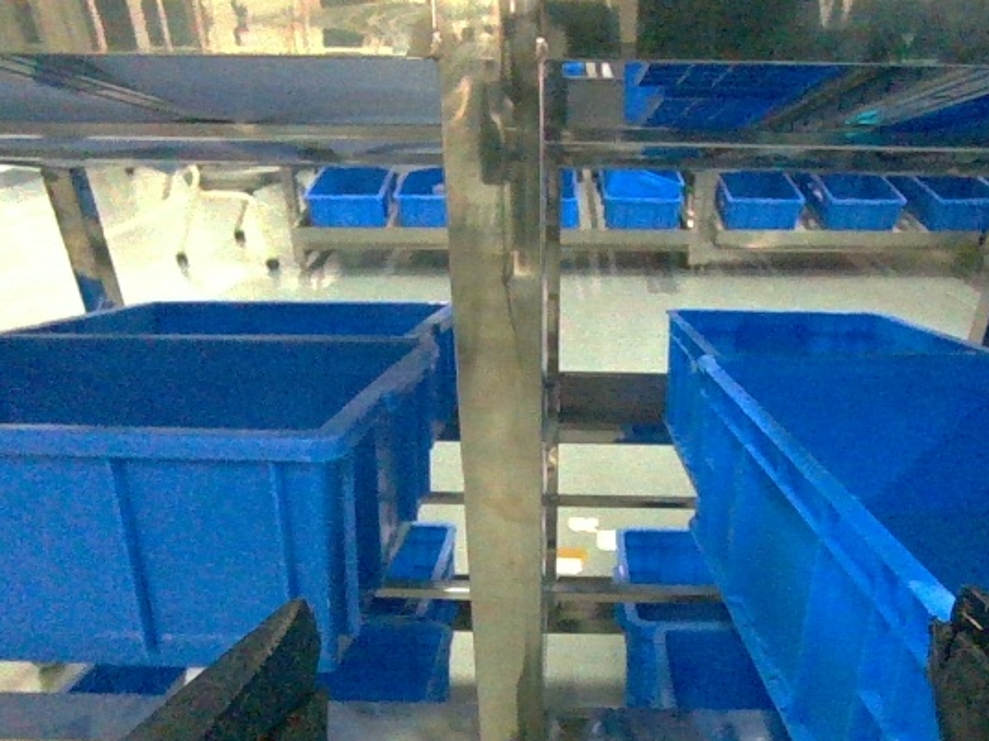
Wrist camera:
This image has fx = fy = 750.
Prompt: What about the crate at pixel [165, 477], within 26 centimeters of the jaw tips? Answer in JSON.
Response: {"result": false}

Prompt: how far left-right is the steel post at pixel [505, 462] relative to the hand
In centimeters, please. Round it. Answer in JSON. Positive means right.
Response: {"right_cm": -4}

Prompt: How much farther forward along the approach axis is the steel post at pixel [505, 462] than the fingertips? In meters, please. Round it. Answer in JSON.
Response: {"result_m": 0.22}

